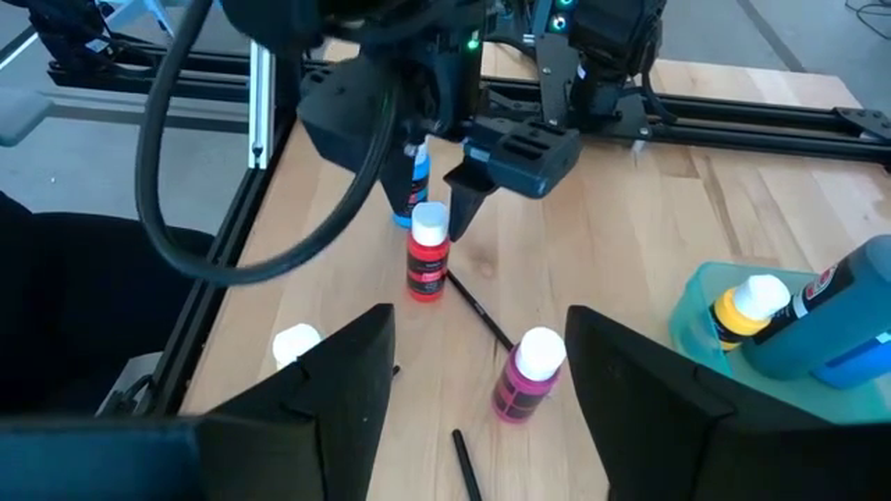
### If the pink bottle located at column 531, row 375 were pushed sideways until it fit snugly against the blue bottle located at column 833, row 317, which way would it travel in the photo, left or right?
right

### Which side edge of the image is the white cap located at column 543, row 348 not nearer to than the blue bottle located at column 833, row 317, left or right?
right

